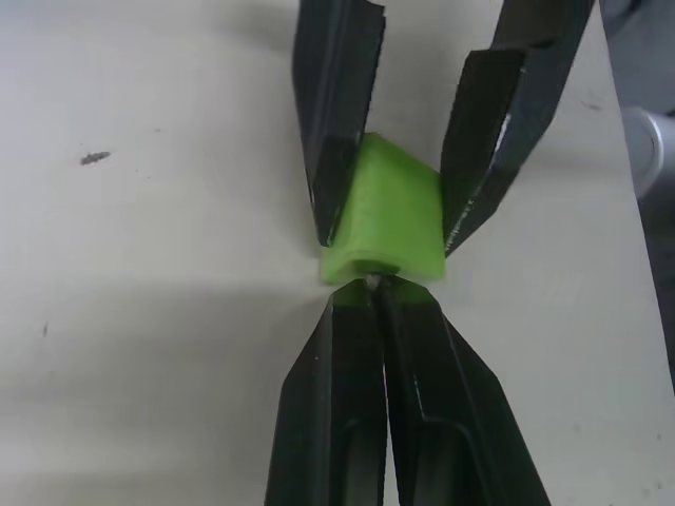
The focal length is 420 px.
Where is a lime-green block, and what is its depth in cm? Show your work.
Pixel: (390, 232)
Edges: (376, 133), (383, 272)
Size in pixels = sqrt((383 - 376)^2 + (272 - 133)^2) = 139 px
True size: about 3.1 cm
Distance from the camera = focal length * true size / size in pixels = 420 * 3.1 / 139 = 9.4 cm
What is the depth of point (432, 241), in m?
0.096
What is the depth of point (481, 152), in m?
0.086
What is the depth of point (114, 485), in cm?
8.9
